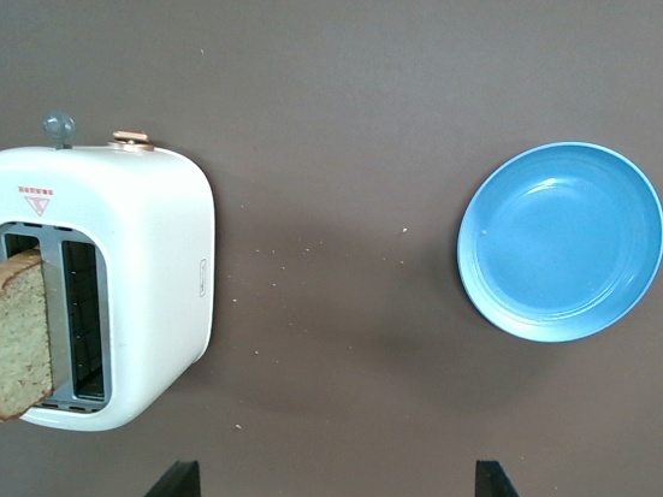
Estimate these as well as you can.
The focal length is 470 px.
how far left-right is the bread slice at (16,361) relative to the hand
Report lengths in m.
Roughly 0.237 metres to the left.
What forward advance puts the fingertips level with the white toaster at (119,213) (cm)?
I'd say 17.1 centimetres.
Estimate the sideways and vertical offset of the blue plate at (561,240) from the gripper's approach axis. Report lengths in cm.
The sideways and vertical offset from the gripper's axis to the blue plate at (561,240) is 20.4 centimetres to the right and 8.9 centimetres up.
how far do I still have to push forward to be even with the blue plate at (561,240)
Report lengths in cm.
That'd be 31.5 centimetres.
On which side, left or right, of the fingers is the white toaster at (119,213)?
Left, no doubt.
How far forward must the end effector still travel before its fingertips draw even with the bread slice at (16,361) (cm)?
Estimated 16.0 centimetres.
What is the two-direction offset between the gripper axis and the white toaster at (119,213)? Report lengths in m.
The gripper should go 0.165 metres to the left and 0.104 metres up.
